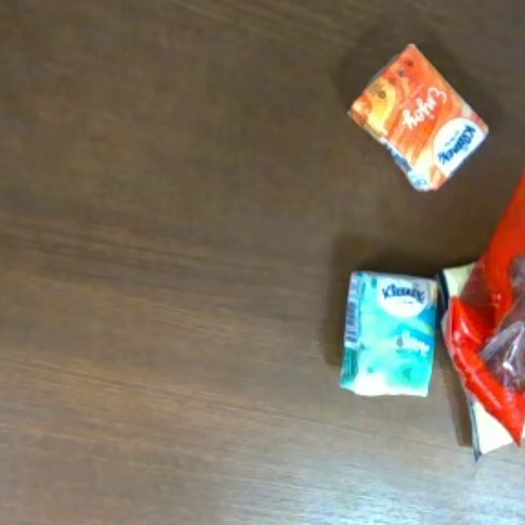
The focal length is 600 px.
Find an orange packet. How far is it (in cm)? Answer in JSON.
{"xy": [412, 110], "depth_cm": 35.7}
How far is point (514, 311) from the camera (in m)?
0.344
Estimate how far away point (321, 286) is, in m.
0.387
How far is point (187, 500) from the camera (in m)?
0.385
